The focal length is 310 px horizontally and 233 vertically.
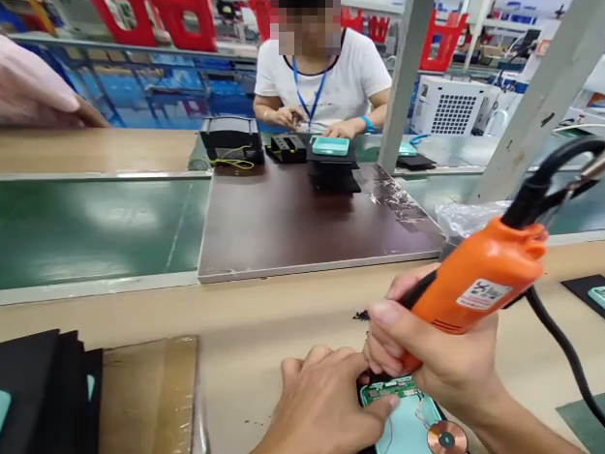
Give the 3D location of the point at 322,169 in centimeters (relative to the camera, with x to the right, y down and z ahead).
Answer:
(5.1, -15.9, 71.3)

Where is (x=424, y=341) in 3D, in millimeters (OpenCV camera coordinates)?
(65, 81, 144)

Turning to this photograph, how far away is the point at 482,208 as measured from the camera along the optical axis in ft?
1.388

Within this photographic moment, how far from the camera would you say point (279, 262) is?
2116 mm

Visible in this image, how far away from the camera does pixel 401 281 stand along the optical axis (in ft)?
0.587

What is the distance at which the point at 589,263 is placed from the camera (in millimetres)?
460

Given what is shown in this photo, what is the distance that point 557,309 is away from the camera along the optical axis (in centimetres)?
36.9

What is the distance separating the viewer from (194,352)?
1.167 ft

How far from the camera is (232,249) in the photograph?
1795 mm

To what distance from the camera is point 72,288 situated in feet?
1.625

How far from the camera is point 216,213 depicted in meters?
1.739
